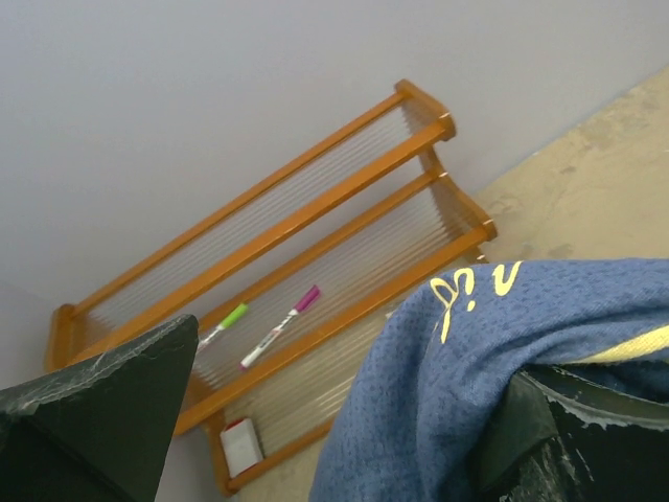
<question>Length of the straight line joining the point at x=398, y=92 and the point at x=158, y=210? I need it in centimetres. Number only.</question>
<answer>32.0</answer>
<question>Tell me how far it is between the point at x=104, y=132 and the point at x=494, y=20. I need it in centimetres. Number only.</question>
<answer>49.6</answer>
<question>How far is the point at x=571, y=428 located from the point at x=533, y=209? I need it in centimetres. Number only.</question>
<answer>65.6</answer>
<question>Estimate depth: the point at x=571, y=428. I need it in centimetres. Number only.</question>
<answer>6.6</answer>
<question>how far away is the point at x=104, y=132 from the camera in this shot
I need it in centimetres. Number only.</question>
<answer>41.8</answer>
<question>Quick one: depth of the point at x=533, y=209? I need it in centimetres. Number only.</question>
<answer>65.3</answer>
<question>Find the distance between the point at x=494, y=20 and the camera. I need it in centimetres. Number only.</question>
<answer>52.8</answer>
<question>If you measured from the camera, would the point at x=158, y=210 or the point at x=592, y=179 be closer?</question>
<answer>point at x=158, y=210</answer>
